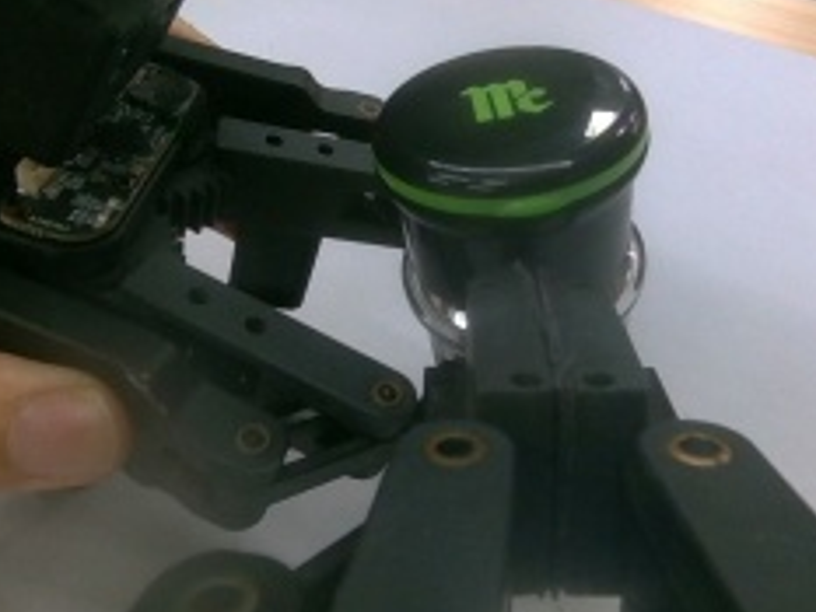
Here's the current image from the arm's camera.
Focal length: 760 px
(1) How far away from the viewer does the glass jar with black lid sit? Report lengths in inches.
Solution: The depth at the glass jar with black lid is 4.1 in.
